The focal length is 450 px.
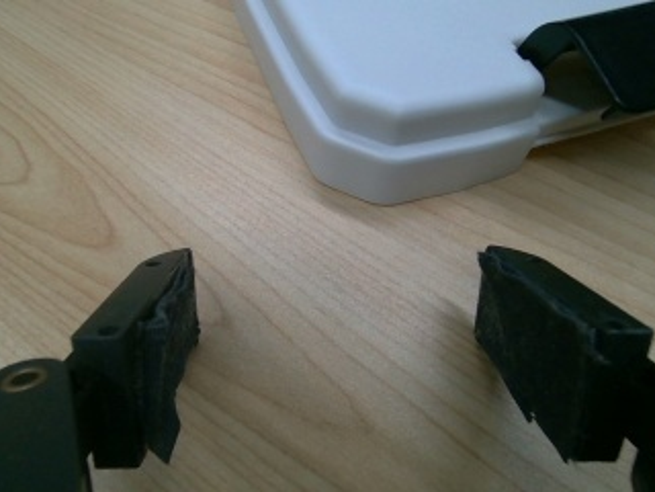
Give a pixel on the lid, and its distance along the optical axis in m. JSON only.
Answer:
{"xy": [400, 93], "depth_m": 0.108}

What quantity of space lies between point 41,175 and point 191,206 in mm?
47

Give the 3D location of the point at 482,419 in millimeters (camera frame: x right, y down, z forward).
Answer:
(34, 38, 100)

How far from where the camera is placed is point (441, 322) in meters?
0.110

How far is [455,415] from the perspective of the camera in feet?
0.328

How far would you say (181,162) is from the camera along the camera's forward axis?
0.130m

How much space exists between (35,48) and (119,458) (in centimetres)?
15.5

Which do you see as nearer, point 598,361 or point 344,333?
point 598,361

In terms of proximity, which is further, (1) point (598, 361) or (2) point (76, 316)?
(2) point (76, 316)

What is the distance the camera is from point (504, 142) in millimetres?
119

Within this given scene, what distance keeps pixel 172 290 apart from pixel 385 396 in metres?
0.054

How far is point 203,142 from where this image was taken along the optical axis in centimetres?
13.5

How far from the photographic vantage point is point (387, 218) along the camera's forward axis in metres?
0.125

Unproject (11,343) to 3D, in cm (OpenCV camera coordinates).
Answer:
(-7.5, 2.3, 10.1)

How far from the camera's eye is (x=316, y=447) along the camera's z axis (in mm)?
95

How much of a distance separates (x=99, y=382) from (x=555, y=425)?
0.068 meters

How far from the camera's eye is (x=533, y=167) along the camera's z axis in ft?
0.447

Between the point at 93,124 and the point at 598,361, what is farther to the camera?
the point at 93,124
